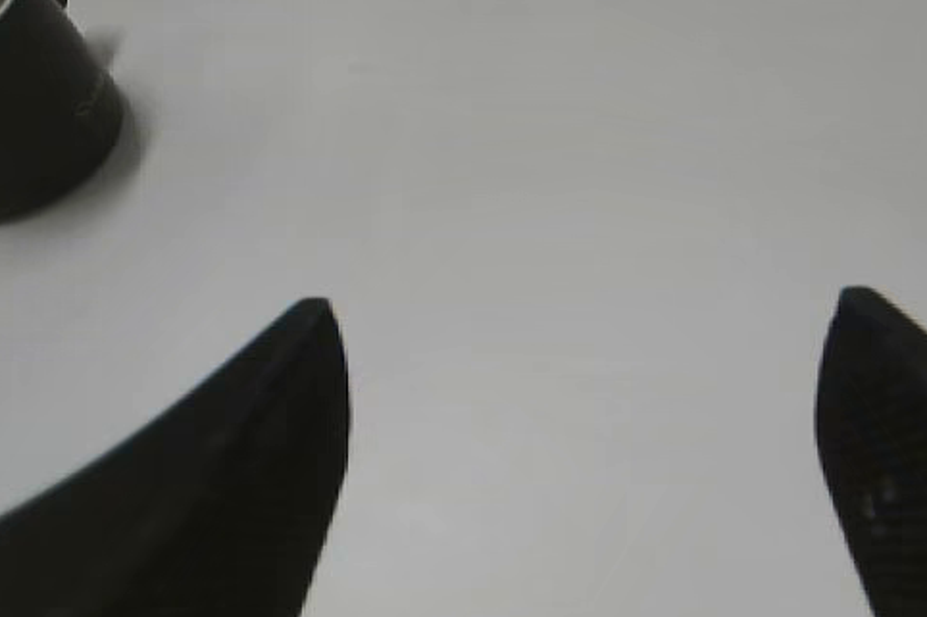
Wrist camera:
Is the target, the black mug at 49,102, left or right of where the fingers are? left
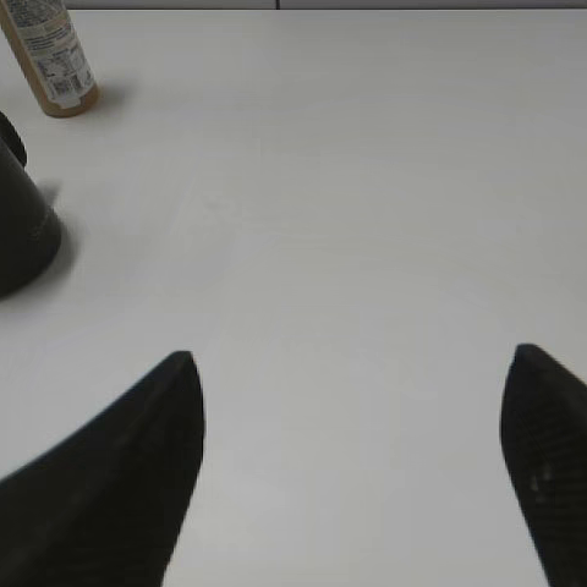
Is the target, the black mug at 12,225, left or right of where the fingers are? left
